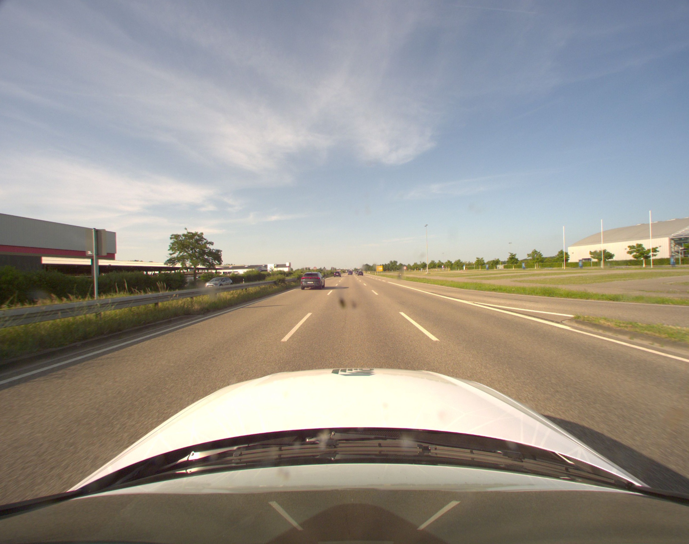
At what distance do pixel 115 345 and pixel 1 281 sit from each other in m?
27.8

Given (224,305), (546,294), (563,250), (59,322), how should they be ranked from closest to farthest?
1. (59,322)
2. (224,305)
3. (546,294)
4. (563,250)

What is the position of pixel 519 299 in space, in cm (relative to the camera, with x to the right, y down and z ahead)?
(887, 150, 1345)

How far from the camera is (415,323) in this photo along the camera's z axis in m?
7.53

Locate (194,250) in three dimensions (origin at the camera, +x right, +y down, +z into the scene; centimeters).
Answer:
(-2859, -357, 4766)

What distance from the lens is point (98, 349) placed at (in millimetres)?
5221

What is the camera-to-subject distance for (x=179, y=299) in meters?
9.75

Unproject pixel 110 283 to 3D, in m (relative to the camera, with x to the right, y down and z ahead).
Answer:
(-28.30, 1.54, 30.52)

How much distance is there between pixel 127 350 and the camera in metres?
5.18

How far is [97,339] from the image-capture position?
557cm

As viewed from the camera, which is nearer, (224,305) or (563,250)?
(224,305)

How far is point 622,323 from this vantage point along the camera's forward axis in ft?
20.2

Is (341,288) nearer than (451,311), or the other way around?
(451,311)

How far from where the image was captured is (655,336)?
17.0 ft

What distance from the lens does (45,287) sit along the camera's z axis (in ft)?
78.2

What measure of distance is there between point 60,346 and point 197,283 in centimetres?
5200

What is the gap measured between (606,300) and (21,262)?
53.7m

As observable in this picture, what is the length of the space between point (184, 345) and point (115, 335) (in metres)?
2.00

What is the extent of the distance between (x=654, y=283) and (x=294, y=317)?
1540 inches

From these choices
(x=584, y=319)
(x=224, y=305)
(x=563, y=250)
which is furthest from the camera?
(x=563, y=250)

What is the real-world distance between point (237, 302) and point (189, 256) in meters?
43.0

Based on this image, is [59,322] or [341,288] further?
[341,288]

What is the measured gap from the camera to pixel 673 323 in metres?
6.82
